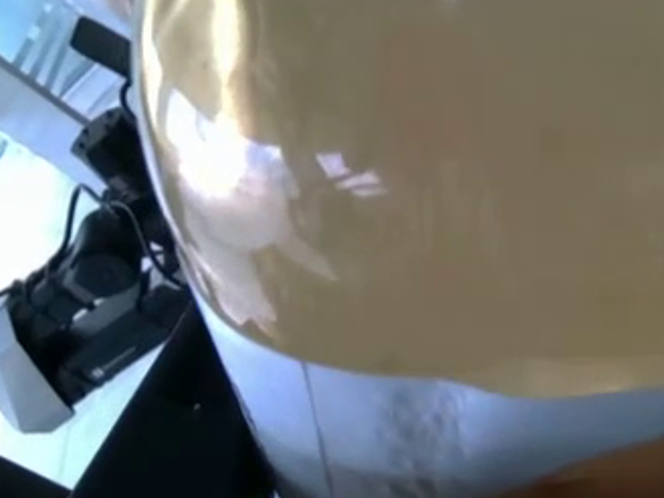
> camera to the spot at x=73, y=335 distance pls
The spot at x=73, y=335 sits about 58.8 cm away.
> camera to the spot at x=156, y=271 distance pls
The spot at x=156, y=271 sits about 55.6 cm away.
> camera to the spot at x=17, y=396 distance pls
The spot at x=17, y=396 sits about 59.2 cm away.
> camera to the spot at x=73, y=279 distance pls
The spot at x=73, y=279 sits about 55.5 cm away.
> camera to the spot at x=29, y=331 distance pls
The spot at x=29, y=331 sits about 58.3 cm away.
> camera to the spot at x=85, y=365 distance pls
The spot at x=85, y=365 sits about 59.9 cm away.
